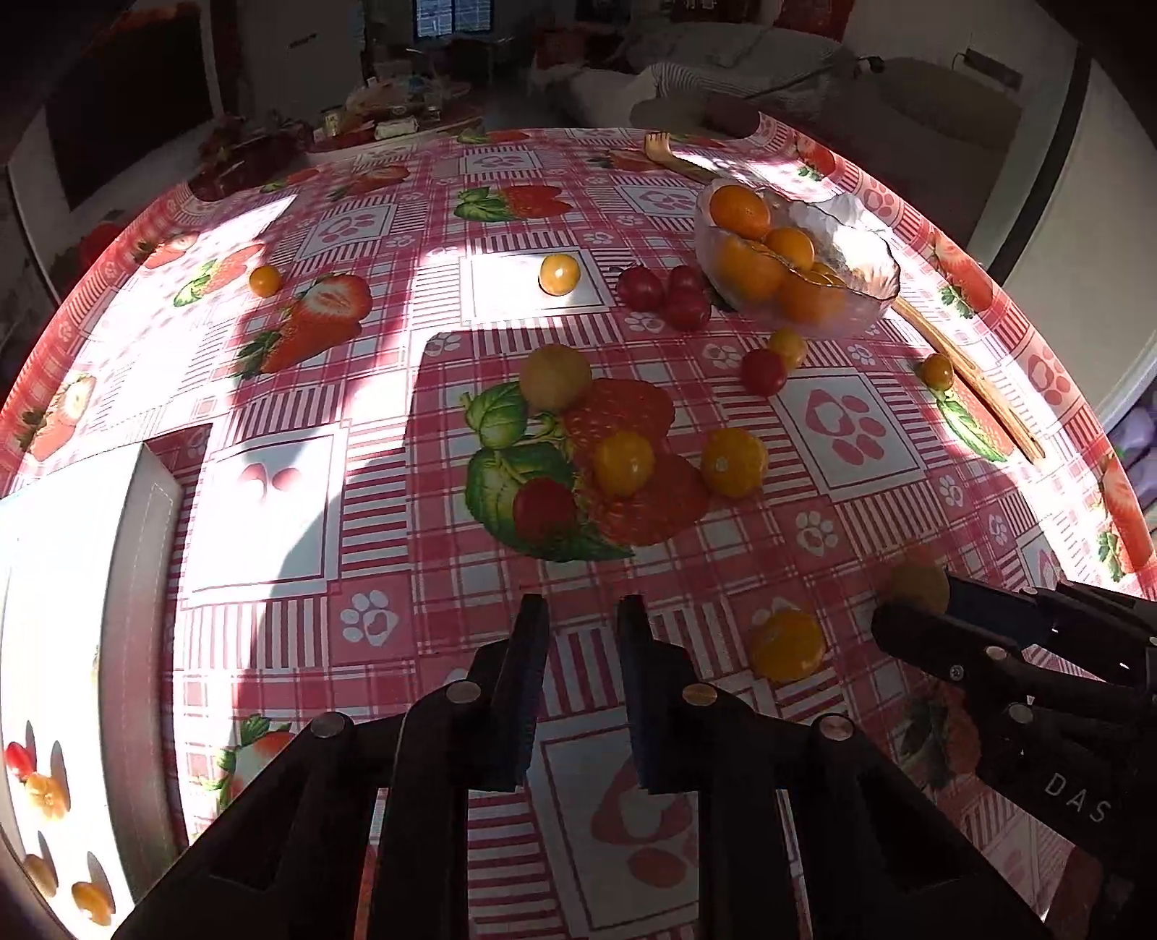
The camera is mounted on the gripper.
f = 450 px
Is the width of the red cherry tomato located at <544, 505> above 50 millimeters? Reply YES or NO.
NO.
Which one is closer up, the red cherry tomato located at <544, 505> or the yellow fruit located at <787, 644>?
I'd say the yellow fruit.
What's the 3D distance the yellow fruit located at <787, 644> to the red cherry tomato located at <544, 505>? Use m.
Roughly 0.087 meters.
